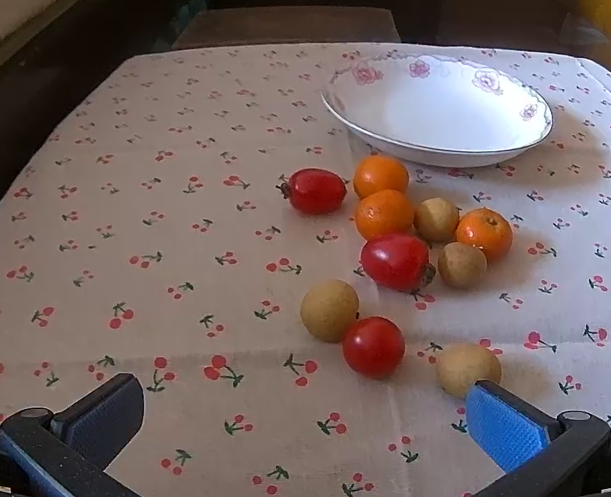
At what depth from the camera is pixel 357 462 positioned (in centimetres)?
19.3

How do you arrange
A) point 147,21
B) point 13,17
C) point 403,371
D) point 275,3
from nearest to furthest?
1. point 403,371
2. point 13,17
3. point 147,21
4. point 275,3

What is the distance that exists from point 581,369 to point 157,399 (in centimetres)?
20.6

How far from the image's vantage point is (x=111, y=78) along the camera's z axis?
49.1cm

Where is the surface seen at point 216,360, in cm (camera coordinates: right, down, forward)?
(-4.2, 5.2, 23.0)

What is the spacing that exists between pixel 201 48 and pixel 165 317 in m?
0.404

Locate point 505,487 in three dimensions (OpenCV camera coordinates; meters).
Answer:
(0.031, 0.037, 0.068)

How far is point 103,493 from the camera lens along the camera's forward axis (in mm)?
67

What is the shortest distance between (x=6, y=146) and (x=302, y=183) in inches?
10.65

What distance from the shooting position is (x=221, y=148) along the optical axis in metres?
0.369

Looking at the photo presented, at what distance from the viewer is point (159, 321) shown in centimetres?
24.7

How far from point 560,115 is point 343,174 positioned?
0.777ft

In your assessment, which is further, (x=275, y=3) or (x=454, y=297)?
(x=275, y=3)

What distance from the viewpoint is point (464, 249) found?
25.7cm

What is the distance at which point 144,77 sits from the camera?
489 millimetres

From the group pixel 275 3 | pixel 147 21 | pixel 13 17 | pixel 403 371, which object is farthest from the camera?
pixel 275 3

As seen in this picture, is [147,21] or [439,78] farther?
[147,21]

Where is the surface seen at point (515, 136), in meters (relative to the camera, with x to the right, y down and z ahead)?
(0.163, -0.088, 0.364)

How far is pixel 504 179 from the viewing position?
33.8 cm

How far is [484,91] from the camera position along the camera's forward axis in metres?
0.415

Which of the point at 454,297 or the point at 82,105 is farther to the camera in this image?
the point at 82,105

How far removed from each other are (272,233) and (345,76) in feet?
0.598

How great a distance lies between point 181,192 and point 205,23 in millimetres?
391
